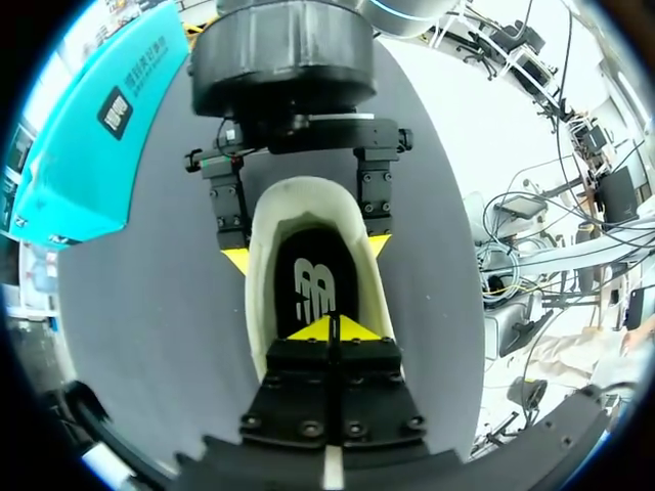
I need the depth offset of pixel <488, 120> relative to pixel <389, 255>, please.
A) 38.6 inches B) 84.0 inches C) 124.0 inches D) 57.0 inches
A)
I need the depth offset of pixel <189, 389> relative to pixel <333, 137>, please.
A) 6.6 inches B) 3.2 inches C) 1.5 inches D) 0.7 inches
C)
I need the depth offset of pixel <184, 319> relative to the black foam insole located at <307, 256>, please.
0.9 inches
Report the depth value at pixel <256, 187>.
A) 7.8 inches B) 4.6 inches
A)
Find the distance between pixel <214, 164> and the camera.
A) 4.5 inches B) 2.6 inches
A)
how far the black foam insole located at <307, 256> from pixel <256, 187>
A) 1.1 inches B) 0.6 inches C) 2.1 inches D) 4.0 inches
D)
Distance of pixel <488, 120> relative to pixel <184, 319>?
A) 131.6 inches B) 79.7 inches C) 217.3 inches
B)
